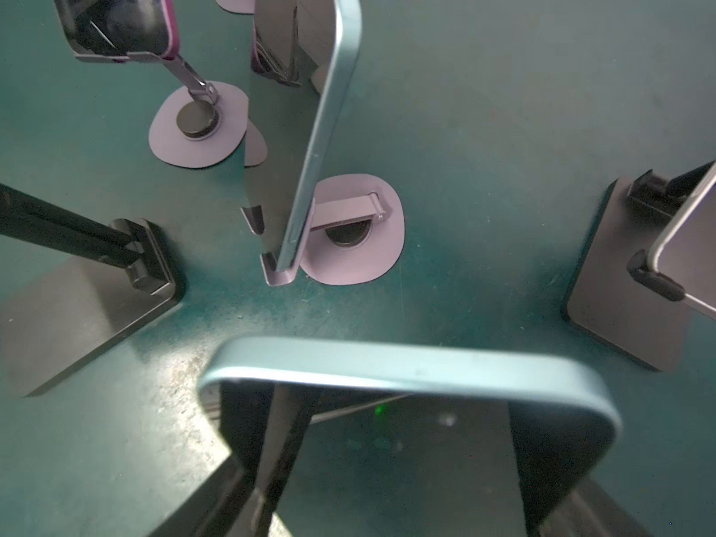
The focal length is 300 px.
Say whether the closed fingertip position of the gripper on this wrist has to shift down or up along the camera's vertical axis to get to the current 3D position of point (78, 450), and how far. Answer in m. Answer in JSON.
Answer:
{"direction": "down", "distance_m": 0.058}

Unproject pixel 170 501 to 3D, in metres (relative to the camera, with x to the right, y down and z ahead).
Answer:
(-0.109, 0.129, 0.200)

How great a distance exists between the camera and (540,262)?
0.647 ft

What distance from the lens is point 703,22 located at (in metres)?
0.23

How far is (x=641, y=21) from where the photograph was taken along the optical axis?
235 millimetres

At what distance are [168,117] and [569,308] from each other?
347 mm

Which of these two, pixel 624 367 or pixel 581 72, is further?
pixel 581 72

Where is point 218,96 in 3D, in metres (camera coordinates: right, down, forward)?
(-0.120, -0.141, 0.278)

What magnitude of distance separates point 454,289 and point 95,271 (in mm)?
258

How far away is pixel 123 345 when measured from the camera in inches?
9.14

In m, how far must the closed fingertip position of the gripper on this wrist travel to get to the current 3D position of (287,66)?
0.12

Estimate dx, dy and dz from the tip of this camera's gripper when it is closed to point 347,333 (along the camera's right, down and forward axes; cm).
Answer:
(-1.7, -0.7, 11.2)

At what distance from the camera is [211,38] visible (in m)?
0.30

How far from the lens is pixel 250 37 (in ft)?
0.97

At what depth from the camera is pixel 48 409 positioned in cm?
22.8

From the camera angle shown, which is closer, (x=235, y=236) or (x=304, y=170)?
(x=304, y=170)

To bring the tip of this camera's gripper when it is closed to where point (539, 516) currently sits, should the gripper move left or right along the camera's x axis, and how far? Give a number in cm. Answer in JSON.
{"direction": "right", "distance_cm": 3.1}

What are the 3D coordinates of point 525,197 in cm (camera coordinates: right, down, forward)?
(12.6, -5.0, 21.1)

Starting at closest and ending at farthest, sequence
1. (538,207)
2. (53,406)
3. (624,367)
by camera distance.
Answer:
(624,367) → (538,207) → (53,406)

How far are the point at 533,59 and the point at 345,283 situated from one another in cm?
24.4

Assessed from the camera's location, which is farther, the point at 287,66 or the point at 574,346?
the point at 574,346

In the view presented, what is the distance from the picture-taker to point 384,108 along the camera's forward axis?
0.825 feet

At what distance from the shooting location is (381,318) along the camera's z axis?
206mm

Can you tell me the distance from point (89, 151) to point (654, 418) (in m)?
0.46

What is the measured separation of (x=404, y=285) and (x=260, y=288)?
0.10 m

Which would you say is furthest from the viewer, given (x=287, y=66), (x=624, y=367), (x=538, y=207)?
(x=538, y=207)

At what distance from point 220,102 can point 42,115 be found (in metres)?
0.16
